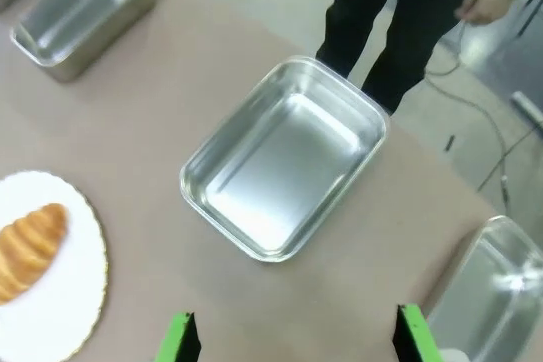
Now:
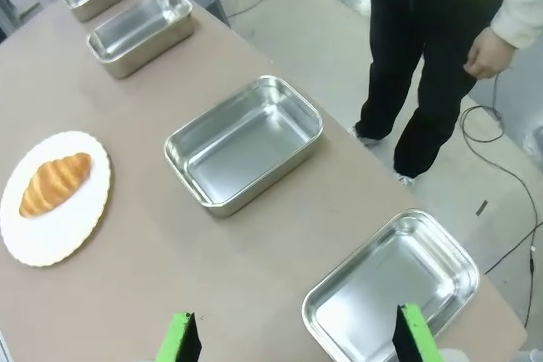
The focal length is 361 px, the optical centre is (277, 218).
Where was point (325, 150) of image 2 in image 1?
hidden
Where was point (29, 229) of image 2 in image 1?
[10, 320]
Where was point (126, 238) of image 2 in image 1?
[149, 310]
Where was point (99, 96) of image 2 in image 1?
[45, 112]
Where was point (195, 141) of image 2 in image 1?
[209, 161]
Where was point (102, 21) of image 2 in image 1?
[25, 8]
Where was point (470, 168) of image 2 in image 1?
[432, 104]
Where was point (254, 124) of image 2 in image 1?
[277, 123]
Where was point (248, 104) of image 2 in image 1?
[267, 100]
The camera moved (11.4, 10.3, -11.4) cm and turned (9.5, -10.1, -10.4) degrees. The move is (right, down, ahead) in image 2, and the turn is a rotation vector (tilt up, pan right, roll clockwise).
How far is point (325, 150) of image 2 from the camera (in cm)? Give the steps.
In image 1: hidden, so can't triangulate
Depth ≈ 48.0 cm
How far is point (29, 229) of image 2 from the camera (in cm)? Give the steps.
In image 1: (10, 320)
Lens distortion: too large to triangulate
Depth ≈ 46.4 cm
